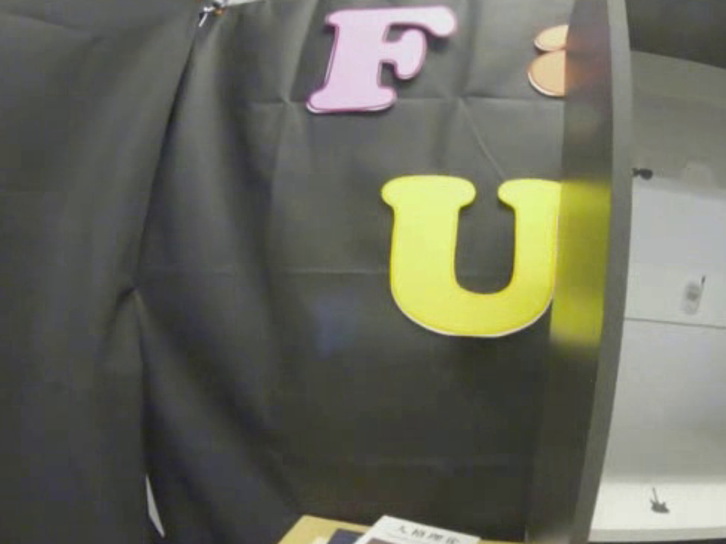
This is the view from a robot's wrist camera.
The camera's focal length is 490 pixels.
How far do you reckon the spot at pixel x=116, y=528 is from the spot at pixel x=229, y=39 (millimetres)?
1226
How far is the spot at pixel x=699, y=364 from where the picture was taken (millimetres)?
519
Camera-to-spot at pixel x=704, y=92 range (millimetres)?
542
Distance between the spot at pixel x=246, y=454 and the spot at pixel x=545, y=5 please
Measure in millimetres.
1307
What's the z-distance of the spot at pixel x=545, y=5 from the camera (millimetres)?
913
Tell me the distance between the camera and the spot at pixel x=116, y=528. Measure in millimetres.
736
